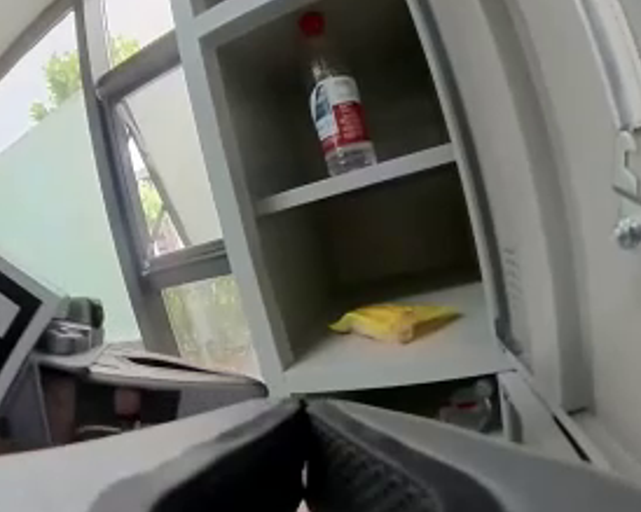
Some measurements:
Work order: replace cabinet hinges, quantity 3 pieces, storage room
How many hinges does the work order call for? The work order calls for 3 pieces.
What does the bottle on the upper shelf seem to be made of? Clear plastic
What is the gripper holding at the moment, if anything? The gripper doesn't appear to be holding anything.
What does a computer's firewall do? A firewall monitors network traffic and blocks connections that its rules do not allow.
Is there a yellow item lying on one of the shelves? Yes, there is
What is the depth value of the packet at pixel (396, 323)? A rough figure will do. 414 millimeters
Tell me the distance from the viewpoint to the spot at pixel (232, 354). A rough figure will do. 1490 millimeters
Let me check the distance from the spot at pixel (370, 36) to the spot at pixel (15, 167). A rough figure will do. 2246 millimeters
